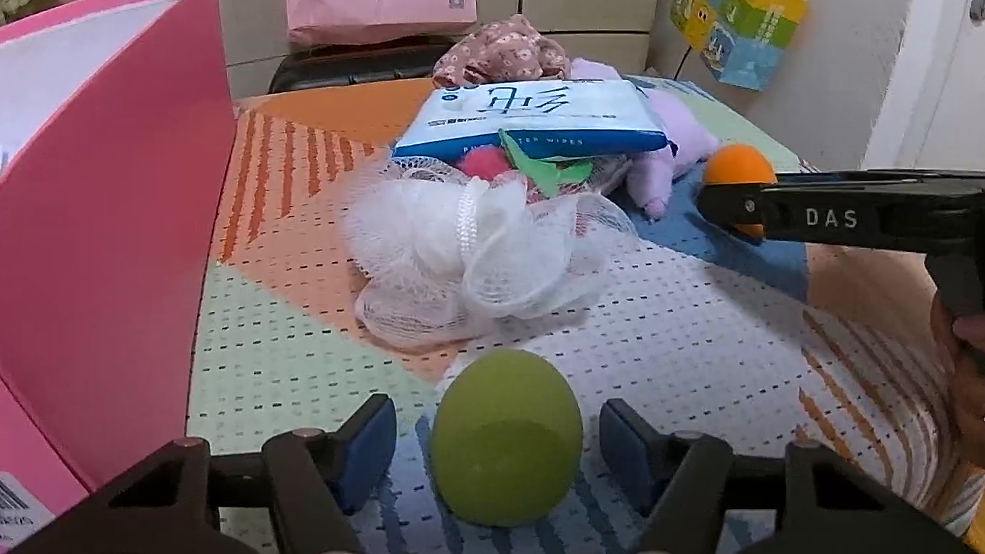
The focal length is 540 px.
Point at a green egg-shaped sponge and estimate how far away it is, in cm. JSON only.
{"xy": [507, 438], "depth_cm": 12.9}
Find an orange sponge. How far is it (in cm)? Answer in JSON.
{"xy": [741, 167], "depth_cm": 24.6}
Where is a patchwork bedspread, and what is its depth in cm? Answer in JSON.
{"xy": [668, 329], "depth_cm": 20.5}
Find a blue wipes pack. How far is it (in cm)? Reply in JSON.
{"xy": [530, 122], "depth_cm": 22.3}
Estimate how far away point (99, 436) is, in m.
0.094
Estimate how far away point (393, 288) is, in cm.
17.6
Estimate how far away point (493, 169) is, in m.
0.207
